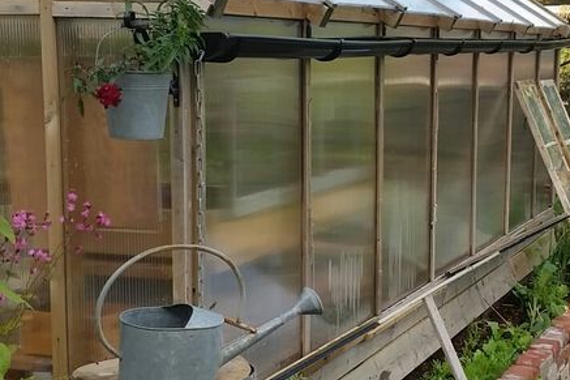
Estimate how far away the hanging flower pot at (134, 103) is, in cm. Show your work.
Endpoints: (138, 72), (138, 141)
Actual size: about 24.0 cm
Size in the image = 141 - 72 = 69 px
Focal length: about 1020 px
Depth = focal length * actual size / size in the image = 1020 * 24.0 / 69 = 354.8 cm
